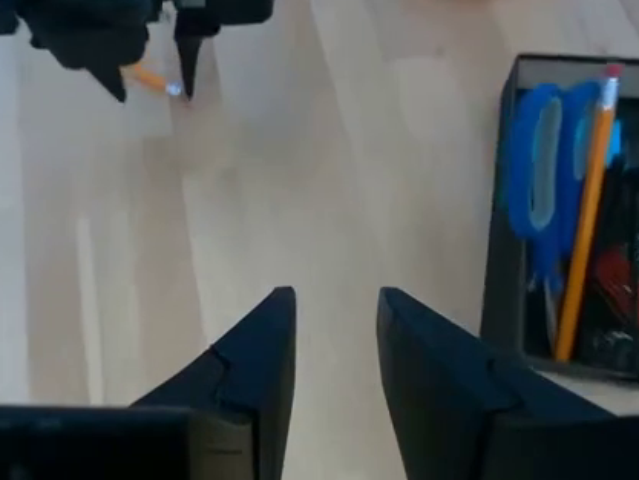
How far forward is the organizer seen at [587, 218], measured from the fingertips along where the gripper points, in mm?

The organizer seen at [587, 218]: 175 mm.

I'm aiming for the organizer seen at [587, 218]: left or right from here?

Pretty sure it's right.

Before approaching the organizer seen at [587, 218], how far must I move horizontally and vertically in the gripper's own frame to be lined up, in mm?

Move the gripper 161 mm right and 40 mm down.

